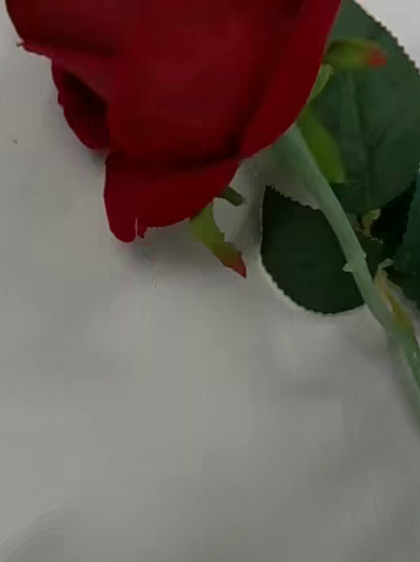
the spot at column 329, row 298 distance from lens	184 mm
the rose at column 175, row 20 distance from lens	107 mm
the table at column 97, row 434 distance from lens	158 mm
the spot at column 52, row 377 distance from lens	155 mm
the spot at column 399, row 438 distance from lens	198 mm
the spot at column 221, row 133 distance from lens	120 mm
